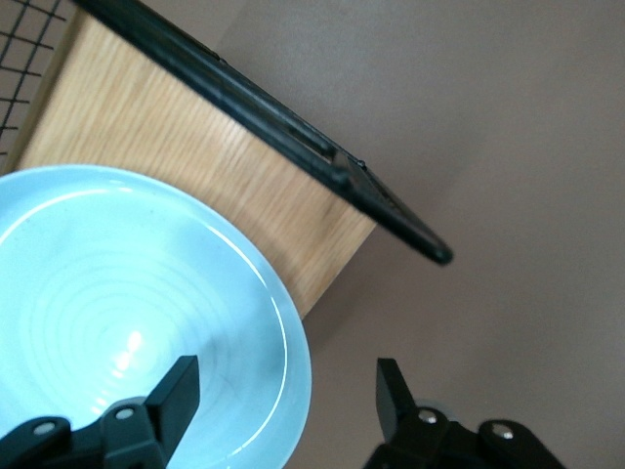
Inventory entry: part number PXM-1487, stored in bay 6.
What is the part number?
The part number is PXM-1487.
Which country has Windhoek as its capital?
Namibia
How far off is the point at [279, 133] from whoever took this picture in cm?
7.6 cm
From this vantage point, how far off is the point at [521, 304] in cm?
33.9 cm
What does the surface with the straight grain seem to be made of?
Wood, or a wood-look material
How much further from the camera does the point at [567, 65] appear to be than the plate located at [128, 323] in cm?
10.8 cm
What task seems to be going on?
The gripper seems to be picking up or placing a round plate.
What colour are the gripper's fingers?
The gripper's fingers are black.
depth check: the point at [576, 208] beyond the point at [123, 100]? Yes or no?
yes
